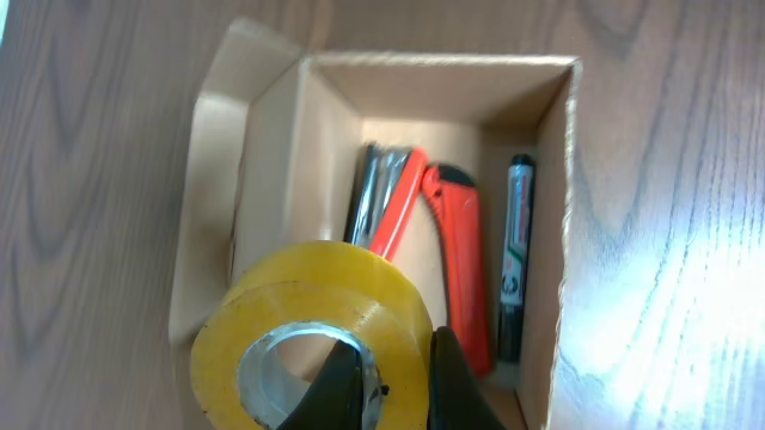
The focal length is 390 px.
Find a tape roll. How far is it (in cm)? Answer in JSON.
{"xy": [323, 286], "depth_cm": 7.7}
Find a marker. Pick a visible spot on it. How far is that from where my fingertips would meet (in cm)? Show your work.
Where the fingertips would meet: at (381, 353), depth: about 9.5 cm
Marker: at (521, 163), depth: about 26.0 cm
Ahead = object depth - fingertip depth = 26.0 - 9.5 = 16.5 cm
Right of the fingertips: about 9.2 cm
Down from the fingertips: about -6.9 cm
Total distance = sqrt(ahead^2 + right^2 + down^2) = sqrt(16.5^2 + 9.2^2 + (-6.9)^2) = 20.1 cm
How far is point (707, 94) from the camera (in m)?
0.251
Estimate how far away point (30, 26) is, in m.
0.380
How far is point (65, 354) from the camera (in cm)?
34.6
